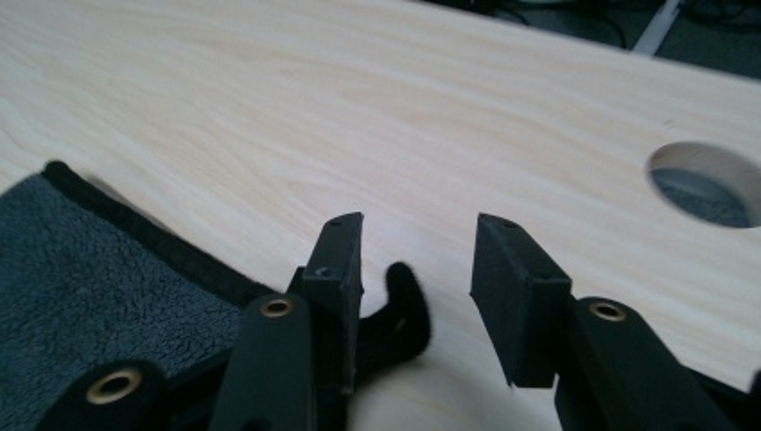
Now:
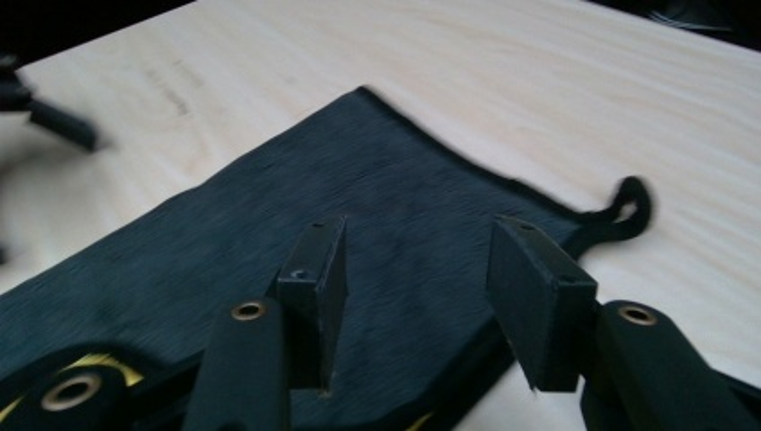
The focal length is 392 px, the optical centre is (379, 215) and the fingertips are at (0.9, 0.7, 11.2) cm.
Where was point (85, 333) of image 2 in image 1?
out of view
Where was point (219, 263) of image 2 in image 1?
out of view
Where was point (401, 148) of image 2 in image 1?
[98, 257]
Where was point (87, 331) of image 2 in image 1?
out of view
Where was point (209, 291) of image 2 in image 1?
out of view
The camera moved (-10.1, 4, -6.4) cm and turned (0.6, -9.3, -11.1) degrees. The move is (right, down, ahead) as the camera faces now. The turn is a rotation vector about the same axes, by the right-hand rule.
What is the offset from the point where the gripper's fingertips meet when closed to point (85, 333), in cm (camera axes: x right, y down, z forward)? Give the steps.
Match in image 1: out of view, so can't triangulate
Depth: about 18.2 cm
Right of the camera: about -13.9 cm
Down from the camera: about 5.5 cm
From the fingertips = (right, down, depth) - fingertips = (-13.9, 5.5, 18.2) - (0.9, 0.7, 11.2) = (-14.8, 4.8, 7.0) cm
Between the fingers? no
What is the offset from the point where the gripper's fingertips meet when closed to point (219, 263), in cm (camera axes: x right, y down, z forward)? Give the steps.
Match in image 1: out of view, so can't triangulate
Depth: about 20.3 cm
Right of the camera = (x - centre x) * depth / focal length = (219 - 379) * 20.3 / 392 = -8.3 cm
Down from the camera = (y - centre y) * depth / focal length = (263 - 215) * 20.3 / 392 = 2.5 cm
From the fingertips = (right, down, depth) - fingertips = (-8.3, 2.5, 20.3) - (0.9, 0.7, 11.2) = (-9.2, 1.8, 9.1) cm
Between the fingers? no
